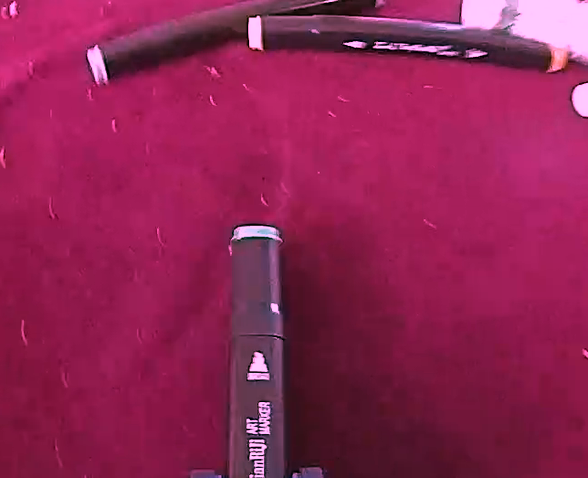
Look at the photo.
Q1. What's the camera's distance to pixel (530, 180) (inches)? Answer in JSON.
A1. {"value_in": 7.7}

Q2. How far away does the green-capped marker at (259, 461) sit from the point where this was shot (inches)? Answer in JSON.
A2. {"value_in": 4.3}

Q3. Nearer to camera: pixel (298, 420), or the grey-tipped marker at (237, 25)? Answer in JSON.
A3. {"value": "pixel (298, 420)"}

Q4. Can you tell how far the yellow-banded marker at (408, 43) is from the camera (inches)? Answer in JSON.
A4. {"value_in": 9.3}

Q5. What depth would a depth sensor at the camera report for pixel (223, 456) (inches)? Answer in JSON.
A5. {"value_in": 5.1}

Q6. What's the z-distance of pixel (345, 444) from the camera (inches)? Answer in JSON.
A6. {"value_in": 5.2}

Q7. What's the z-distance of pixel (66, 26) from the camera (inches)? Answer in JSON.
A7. {"value_in": 10.5}

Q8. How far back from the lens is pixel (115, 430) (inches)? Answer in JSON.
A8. {"value_in": 5.2}

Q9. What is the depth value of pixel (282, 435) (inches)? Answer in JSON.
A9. {"value_in": 4.5}

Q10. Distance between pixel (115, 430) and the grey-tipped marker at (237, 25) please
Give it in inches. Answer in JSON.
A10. {"value_in": 7.1}

